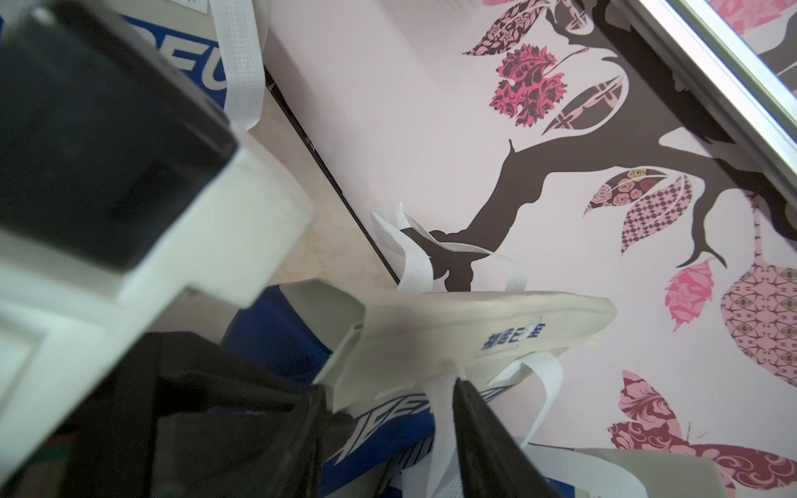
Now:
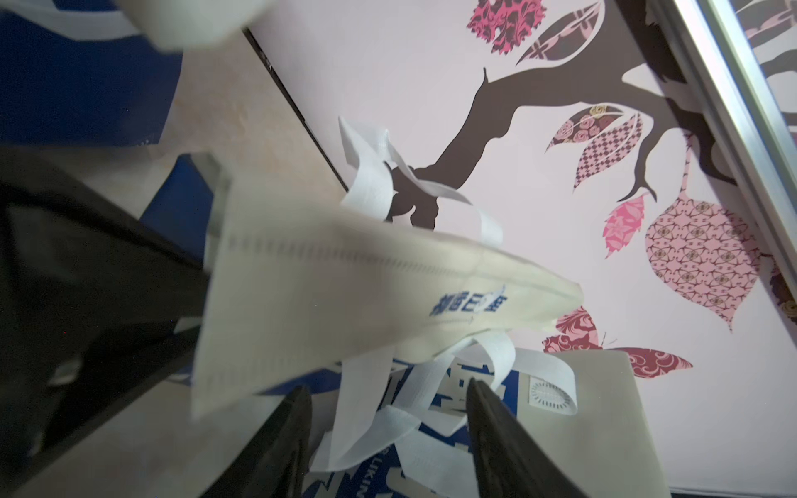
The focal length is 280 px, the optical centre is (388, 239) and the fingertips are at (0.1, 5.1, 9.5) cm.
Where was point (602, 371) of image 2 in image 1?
[683, 486]
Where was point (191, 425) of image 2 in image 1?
out of view
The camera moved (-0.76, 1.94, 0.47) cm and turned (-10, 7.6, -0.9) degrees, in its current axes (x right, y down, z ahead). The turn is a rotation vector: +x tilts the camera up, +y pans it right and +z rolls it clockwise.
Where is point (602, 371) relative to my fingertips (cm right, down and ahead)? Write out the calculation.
Same point in image 1: (683, 486)
Lens distortion: small, but non-square pixels can throw off triangulation
Estimated depth: about 20.0 cm
Right of the camera: about 15.3 cm
Down from the camera: about 8.8 cm
Offset = (right, down, depth) - fingertips = (15.3, 8.8, 20.0) - (0.1, 5.1, 9.5) = (15.2, 3.7, 10.5) cm
Between the fingers? no
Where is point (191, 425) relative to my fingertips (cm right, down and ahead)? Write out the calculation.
Same point in image 1: out of view, so can't triangulate
Estimated depth: about 21.8 cm
Right of the camera: about -15.3 cm
Down from the camera: about 13.6 cm
Offset = (right, down, depth) - fingertips = (-15.3, 13.6, 21.8) - (0.1, 5.1, 9.5) = (-15.4, 8.5, 12.3) cm
Between the fingers? no
